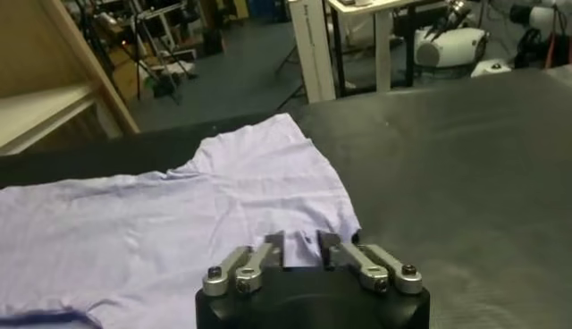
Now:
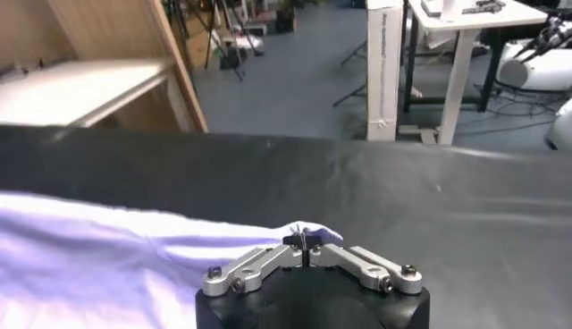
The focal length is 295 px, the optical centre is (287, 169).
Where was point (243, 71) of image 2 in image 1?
[179, 96]
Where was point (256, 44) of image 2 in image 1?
[187, 67]
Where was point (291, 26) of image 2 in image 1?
[220, 46]
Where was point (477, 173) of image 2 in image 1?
[418, 106]
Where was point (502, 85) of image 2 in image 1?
[421, 67]
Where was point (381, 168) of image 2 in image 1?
[330, 121]
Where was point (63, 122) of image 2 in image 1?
out of view
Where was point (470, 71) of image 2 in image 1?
[392, 60]
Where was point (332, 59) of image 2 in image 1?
[266, 70]
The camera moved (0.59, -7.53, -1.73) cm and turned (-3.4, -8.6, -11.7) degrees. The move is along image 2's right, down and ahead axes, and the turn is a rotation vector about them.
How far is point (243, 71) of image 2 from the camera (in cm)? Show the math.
Same point in image 1: (179, 96)
Lens distortion: small
Corrected for the turn = (179, 96) rotated by (3.4, 8.6, 11.7) degrees = (243, 65)
Shift in y = 65 - 71 = -6 px, too small to triangulate
Depth by eye ≈ 347.6 cm
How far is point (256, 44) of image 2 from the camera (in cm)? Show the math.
Same point in image 1: (187, 67)
Lens distortion: small
Corrected for the turn = (187, 67) rotated by (3.4, 8.6, 11.7) degrees = (256, 37)
Shift in y = 37 - 44 = -7 px, too small to triangulate
Depth by eye ≈ 431.2 cm
